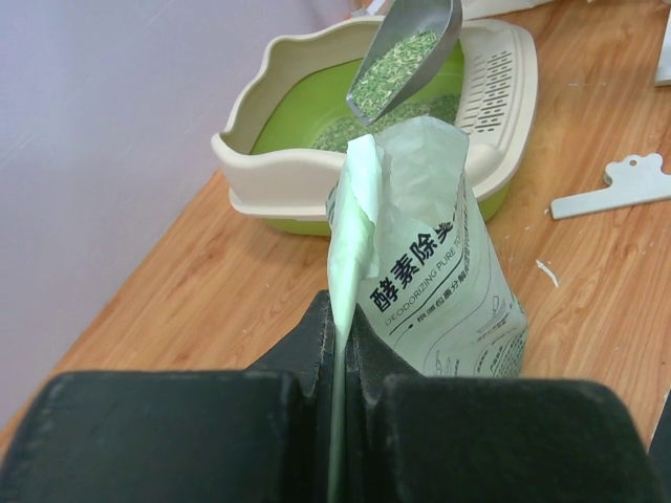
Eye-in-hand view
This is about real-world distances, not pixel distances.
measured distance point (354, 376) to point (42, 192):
66.0 centimeters
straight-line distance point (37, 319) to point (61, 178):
21.6 centimeters
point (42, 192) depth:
57.1 centimeters
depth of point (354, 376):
7.8 centimeters
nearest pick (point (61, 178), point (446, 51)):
point (446, 51)
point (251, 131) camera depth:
55.1 centimeters
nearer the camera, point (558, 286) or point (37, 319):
point (558, 286)
